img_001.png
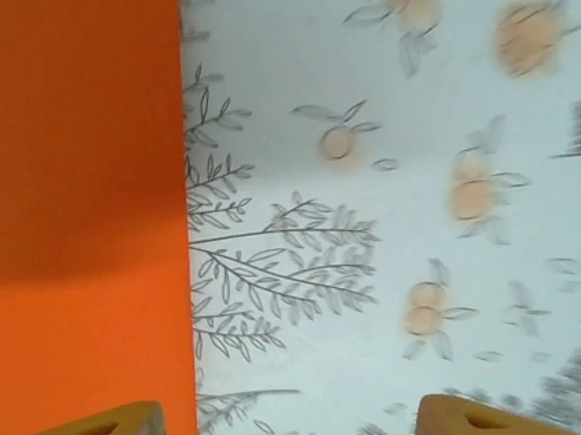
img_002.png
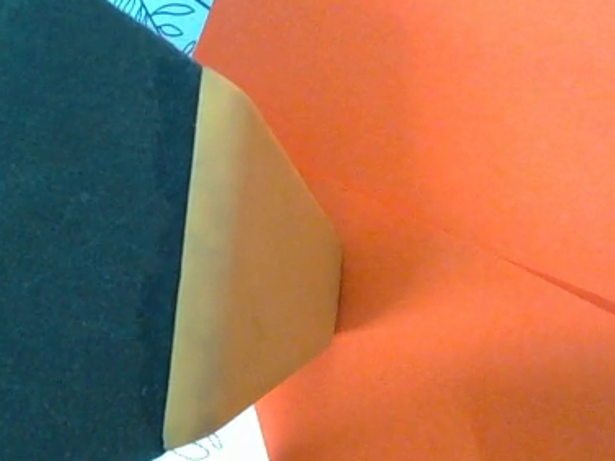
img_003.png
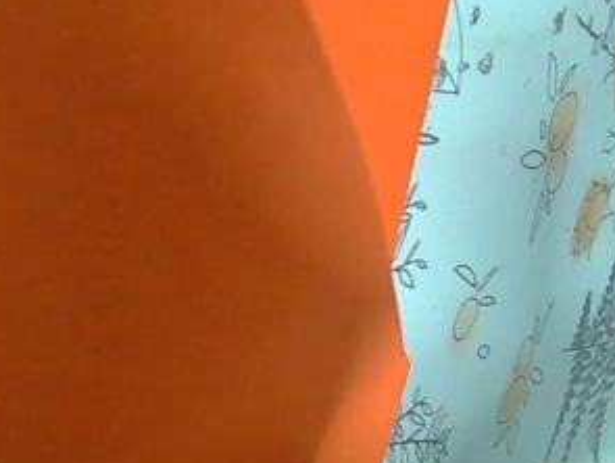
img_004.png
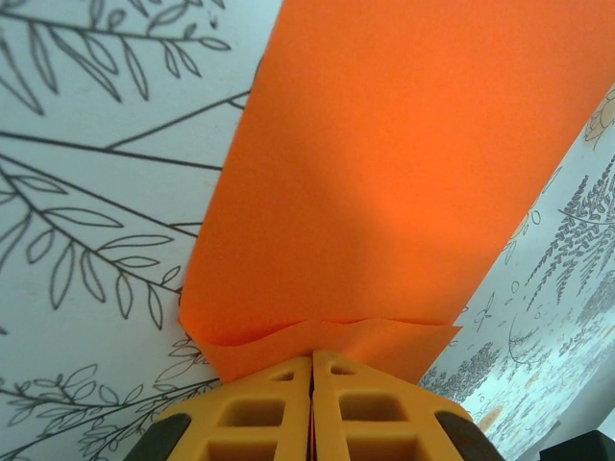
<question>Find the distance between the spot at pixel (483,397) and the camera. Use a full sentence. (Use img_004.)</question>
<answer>The camera sees the spot at pixel (483,397) at a depth of 0.215 m.</answer>
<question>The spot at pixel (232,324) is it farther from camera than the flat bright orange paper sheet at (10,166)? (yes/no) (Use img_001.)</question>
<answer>yes</answer>
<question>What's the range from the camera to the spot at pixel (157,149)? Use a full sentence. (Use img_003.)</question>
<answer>Looking through the camera, the spot at pixel (157,149) is about 0.068 m away.</answer>
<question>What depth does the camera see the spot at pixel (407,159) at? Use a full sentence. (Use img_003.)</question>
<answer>In camera coordinates, the spot at pixel (407,159) has a depth of 0.105 m.</answer>
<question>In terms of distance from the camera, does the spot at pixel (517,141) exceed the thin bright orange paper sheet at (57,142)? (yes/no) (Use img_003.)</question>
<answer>yes</answer>
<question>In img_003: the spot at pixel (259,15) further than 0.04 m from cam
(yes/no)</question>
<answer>yes</answer>
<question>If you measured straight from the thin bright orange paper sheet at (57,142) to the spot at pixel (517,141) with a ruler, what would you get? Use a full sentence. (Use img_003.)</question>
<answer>A straight line from the thin bright orange paper sheet at (57,142) to the spot at pixel (517,141) would be 0.094 m long.</answer>
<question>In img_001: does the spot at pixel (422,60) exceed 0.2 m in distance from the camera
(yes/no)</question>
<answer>no</answer>
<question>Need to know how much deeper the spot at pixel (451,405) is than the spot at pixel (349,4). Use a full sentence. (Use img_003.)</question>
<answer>Along the viewing axis, the spot at pixel (451,405) lies beyond the spot at pixel (349,4) by 0.065 m.</answer>
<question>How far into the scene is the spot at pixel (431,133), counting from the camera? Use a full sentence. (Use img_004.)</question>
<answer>The camera is separated from the spot at pixel (431,133) by 0.077 m.</answer>
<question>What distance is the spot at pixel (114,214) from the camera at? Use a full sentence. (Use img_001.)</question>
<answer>Relative to the camera, the spot at pixel (114,214) sits at a depth of 0.124 m.</answer>
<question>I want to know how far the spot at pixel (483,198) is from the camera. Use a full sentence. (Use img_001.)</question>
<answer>The camera sees the spot at pixel (483,198) at a depth of 0.152 m.</answer>
